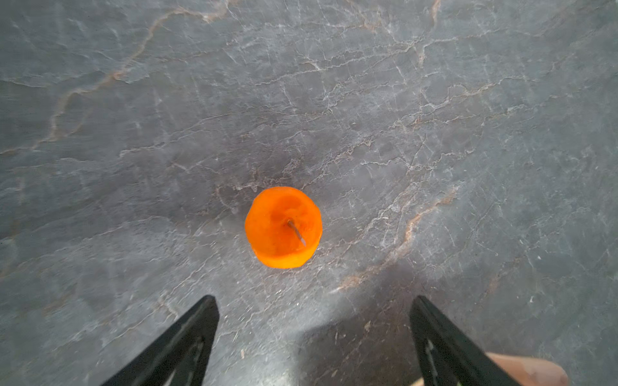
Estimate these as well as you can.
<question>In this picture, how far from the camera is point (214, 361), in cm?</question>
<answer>17.1 cm.</answer>
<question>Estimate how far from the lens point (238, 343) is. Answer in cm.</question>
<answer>17.7 cm.</answer>
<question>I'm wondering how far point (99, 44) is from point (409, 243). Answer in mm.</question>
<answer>338 mm.</answer>
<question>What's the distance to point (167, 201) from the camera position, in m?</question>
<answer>0.182 m.</answer>
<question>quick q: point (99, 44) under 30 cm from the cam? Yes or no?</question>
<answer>Yes.</answer>
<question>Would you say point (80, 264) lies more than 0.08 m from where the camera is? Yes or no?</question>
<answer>Yes.</answer>
